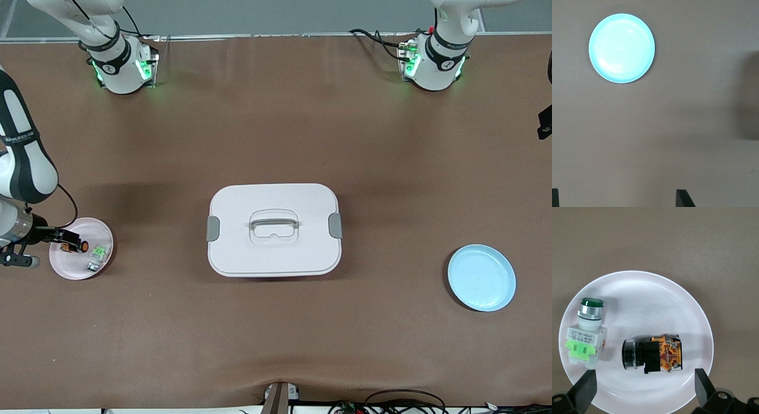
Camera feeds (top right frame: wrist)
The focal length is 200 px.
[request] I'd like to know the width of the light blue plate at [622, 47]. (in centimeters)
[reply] About 18.6 cm, judging by the image.
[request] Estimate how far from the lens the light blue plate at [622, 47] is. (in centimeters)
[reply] The light blue plate at [622, 47] sits about 56.2 cm away.
